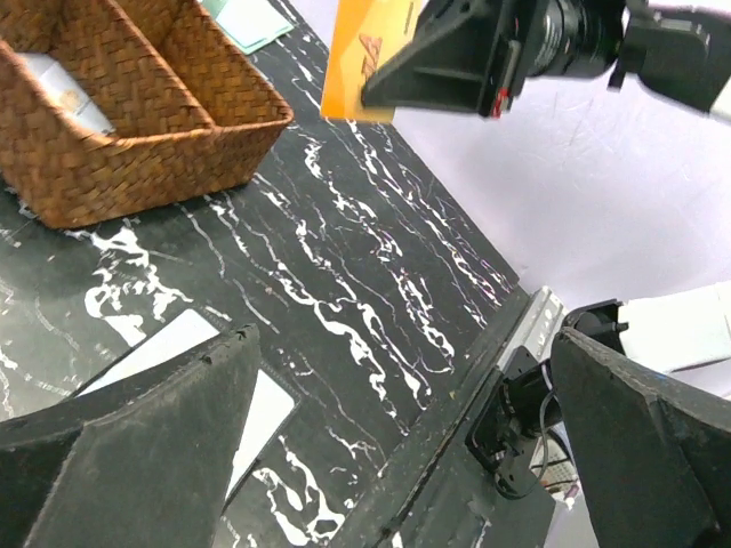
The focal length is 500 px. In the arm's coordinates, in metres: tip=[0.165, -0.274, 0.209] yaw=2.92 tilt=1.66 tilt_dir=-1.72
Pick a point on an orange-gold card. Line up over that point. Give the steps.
Orange-gold card: at (375, 22)
Going straight down, the gripper lands at: (158, 526)
Gap right in the image ≈ -0.032 m, after correcting for the viewing angle (in raw pixels, the point is right of the landing spot)
Gap up in the image ≈ 0.215 m
Image right, in the arm's axes = (cos(yaw), sin(yaw)) = (cos(2.92), sin(2.92)) = (-0.976, 0.220)
Image up, in the arm's axes = (-sin(yaw), cos(yaw)) = (-0.220, -0.976)
Move = gap right × image right + gap up × image up = -0.032 × (-0.976, 0.220) + 0.215 × (-0.220, -0.976) = (-0.016, -0.217) m
Goal = tip + move = (0.165, -0.274) + (-0.016, -0.217) = (0.149, -0.491) m
Distance to move = √((-0.016)² + (-0.217)²) = 0.218 m
Already lined up (within 0.02 m)? 0.218 ≥ 0.02, so no
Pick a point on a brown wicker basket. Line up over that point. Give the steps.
Brown wicker basket: at (200, 117)
Going straight down, the gripper lands at: (158, 526)
Gap right in the image ≈ -0.086 m, after correcting for the viewing angle (in raw pixels, the point is right of the landing spot)
Gap up in the image ≈ 0.228 m
Image right, in the arm's axes = (cos(yaw), sin(yaw)) = (cos(2.92), sin(2.92)) = (-0.976, 0.220)
Image up, in the arm's axes = (-sin(yaw), cos(yaw)) = (-0.220, -0.976)
Move = gap right × image right + gap up × image up = -0.086 × (-0.976, 0.220) + 0.228 × (-0.220, -0.976) = (0.034, -0.241) m
Goal = tip + move = (0.165, -0.274) + (0.034, -0.241) = (0.199, -0.515) m
Distance to move = √(0.034² + (-0.241)²) = 0.243 m
Already lined up (within 0.02 m)? 0.243 ≥ 0.02, so no
